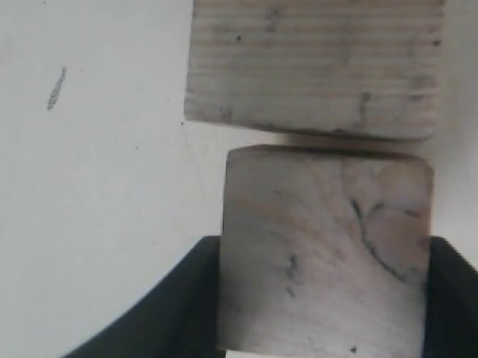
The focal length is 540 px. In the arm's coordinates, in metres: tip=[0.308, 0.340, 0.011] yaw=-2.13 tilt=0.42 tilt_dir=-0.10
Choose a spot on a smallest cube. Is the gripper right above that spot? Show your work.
Smallest cube: pixel (323, 247)
Going straight down, the gripper lands at: (317, 269)
Gap right in the image ≈ 0.005 m
Gap up in the image ≈ 0.010 m
Image right, in the arm's axes = (cos(yaw), sin(yaw)) = (cos(-2.13), sin(-2.13)) = (-0.531, -0.848)
Image up, in the arm's axes = (-sin(yaw), cos(yaw)) = (0.848, -0.531)
Move = gap right × image right + gap up × image up = 0.005 × (-0.531, -0.848) + 0.010 × (0.848, -0.531) = (0.006, -0.010) m
Target = tip + move = (0.308, 0.340) + (0.006, -0.010) = (0.314, 0.330) m
Length of the move = √(0.006² + (-0.010)²) = 0.012 m
Lined up (within 0.02 m)? 0.012 < 0.02, so yes
